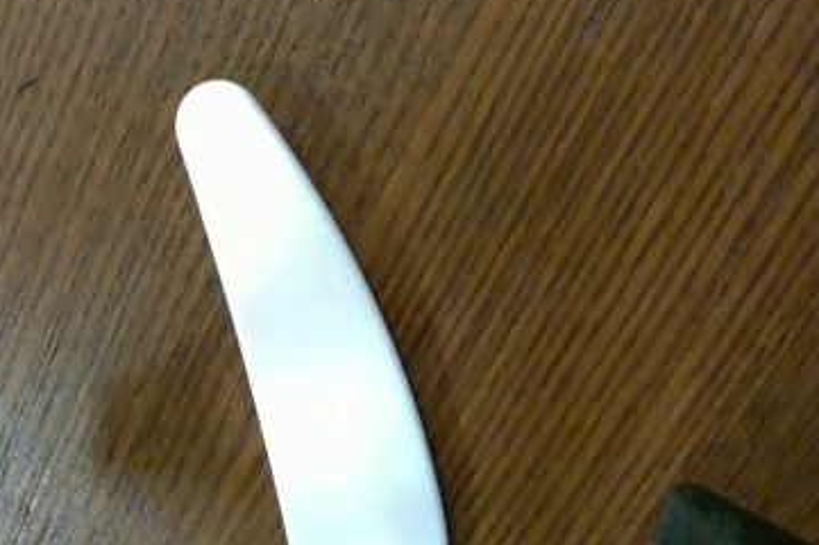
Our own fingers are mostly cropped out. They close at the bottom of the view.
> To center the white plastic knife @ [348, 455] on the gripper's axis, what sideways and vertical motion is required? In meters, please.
0.006 m right, then 0.004 m up.
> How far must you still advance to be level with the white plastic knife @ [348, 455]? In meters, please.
0.010 m.
